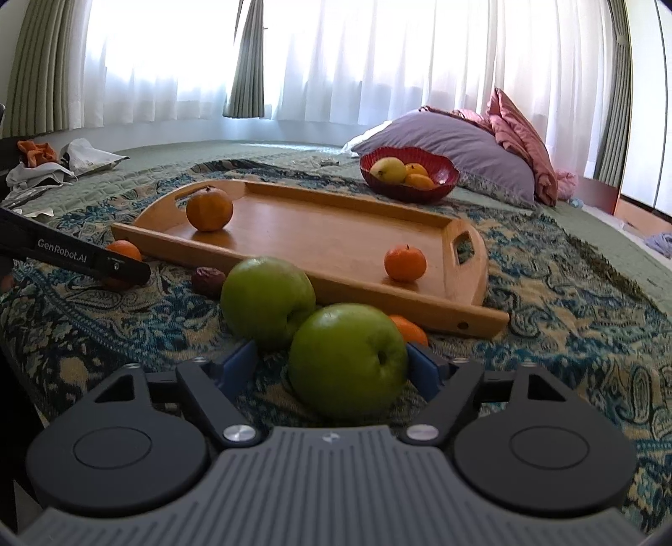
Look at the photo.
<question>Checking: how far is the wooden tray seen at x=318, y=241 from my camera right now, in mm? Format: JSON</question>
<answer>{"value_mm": 328}</answer>
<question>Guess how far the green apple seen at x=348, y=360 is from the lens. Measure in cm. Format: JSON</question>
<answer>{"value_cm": 11.4}</answer>
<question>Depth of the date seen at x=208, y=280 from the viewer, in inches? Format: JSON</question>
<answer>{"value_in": 8.5}</answer>
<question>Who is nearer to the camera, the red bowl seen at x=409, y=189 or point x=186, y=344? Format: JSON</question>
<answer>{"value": "point x=186, y=344"}</answer>
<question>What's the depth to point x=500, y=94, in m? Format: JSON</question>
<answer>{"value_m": 1.003}</answer>
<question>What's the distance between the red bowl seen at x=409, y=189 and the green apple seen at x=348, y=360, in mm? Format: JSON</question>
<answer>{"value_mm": 519}</answer>
